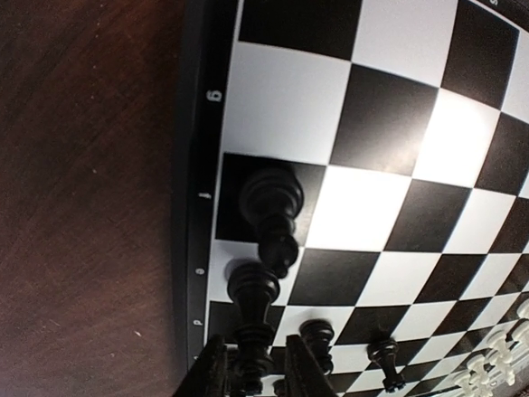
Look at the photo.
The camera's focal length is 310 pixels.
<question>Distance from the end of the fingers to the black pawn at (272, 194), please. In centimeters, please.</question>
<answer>5.2 cm</answer>
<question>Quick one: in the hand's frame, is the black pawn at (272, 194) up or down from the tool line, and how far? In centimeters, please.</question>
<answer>up: 5.0 cm</answer>
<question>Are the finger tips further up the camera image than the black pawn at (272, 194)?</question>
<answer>no</answer>
